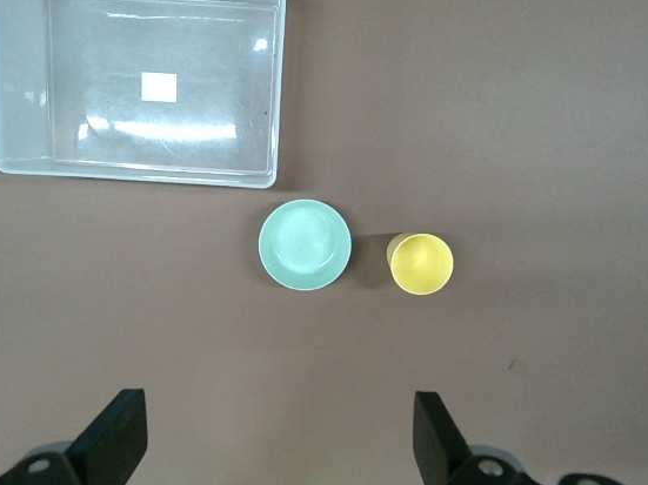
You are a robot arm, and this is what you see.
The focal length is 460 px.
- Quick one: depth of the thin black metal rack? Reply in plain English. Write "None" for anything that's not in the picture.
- None
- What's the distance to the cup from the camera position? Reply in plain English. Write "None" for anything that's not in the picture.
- The camera depth at the cup is 61.2 cm.
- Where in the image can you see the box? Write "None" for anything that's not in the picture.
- (17,101)
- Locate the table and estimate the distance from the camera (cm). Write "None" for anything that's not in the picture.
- (282,416), 67.4 cm
